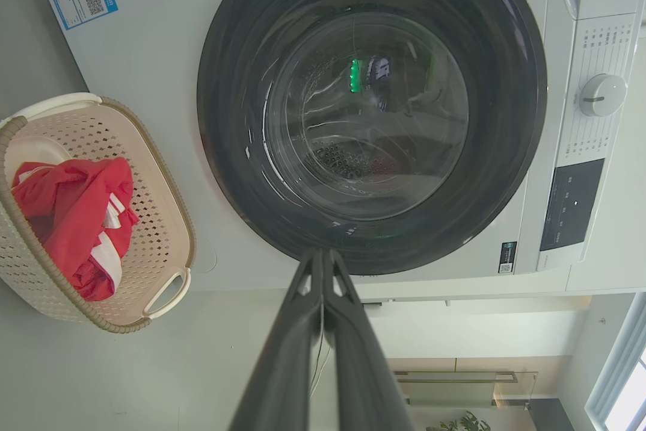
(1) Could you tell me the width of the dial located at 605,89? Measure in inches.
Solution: Around 2.1 in
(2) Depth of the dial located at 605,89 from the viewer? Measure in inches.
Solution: Around 13.8 in
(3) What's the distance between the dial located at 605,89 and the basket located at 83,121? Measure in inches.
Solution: Around 26.7 in
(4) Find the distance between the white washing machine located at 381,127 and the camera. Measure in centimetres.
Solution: Around 47.0 cm
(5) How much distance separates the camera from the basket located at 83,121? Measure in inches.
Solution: Around 15.1 in
